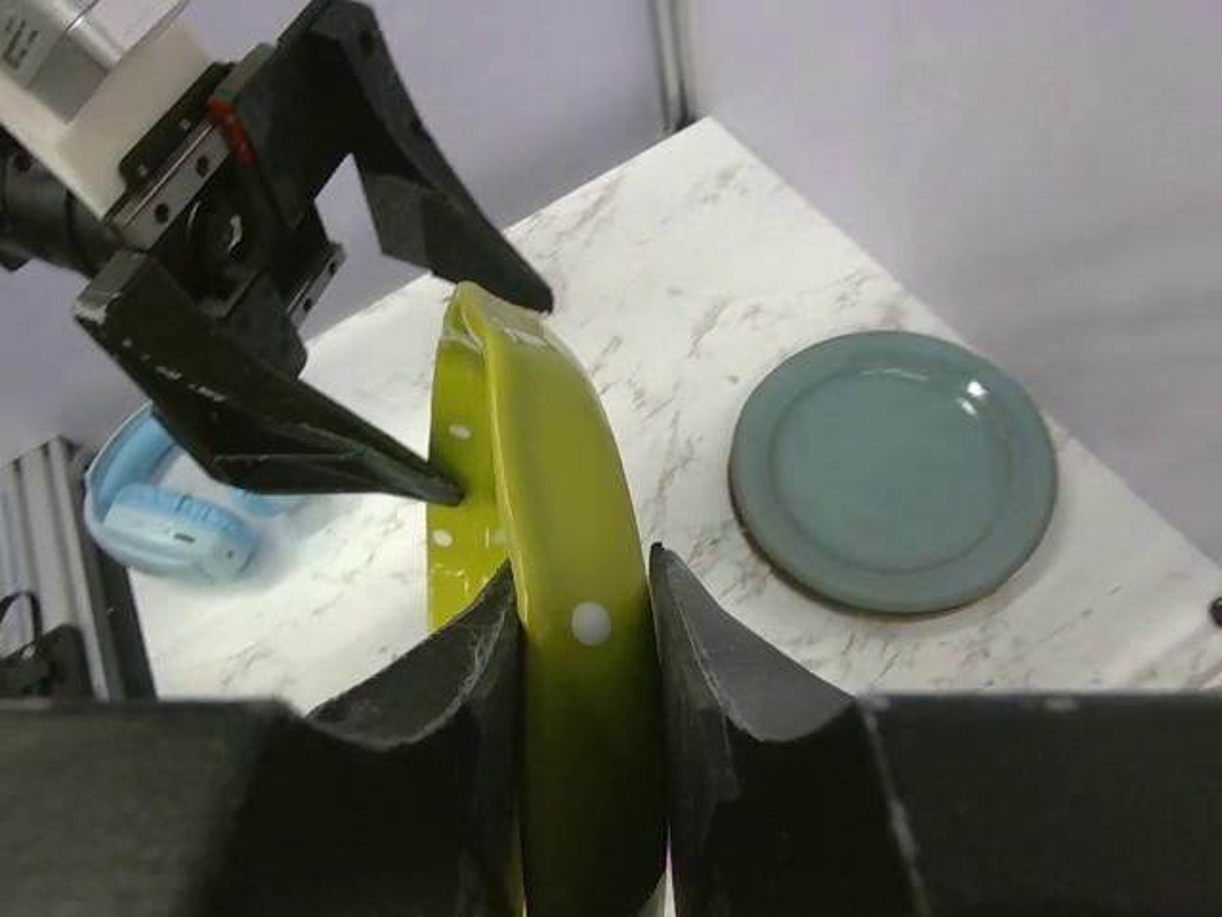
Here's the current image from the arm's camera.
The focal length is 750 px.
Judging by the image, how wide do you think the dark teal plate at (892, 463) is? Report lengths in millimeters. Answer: around 219 mm
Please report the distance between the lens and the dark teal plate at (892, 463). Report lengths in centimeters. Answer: around 54.5 cm
